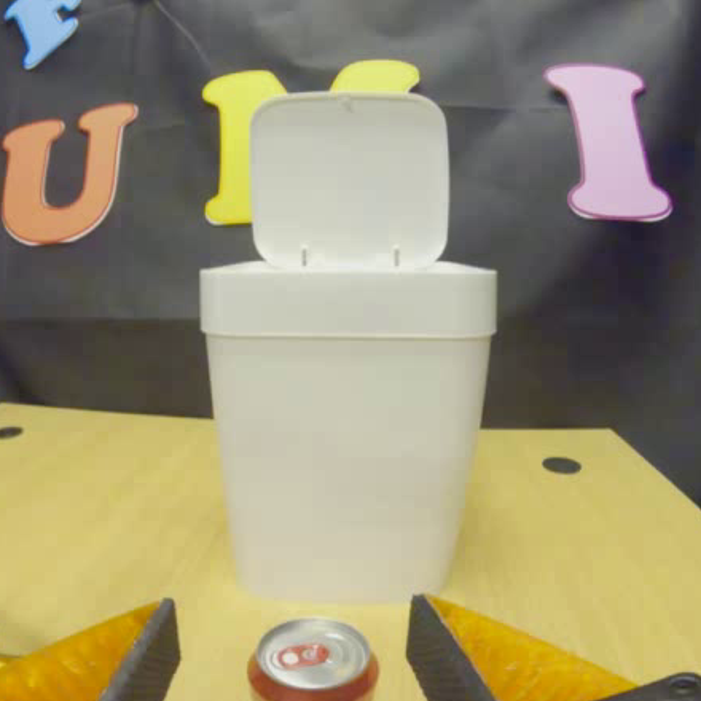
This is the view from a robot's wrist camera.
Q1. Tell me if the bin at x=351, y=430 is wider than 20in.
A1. No

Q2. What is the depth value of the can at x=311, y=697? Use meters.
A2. 0.186

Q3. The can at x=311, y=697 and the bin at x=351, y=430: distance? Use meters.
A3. 0.194

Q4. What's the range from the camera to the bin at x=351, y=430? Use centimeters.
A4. 33.5

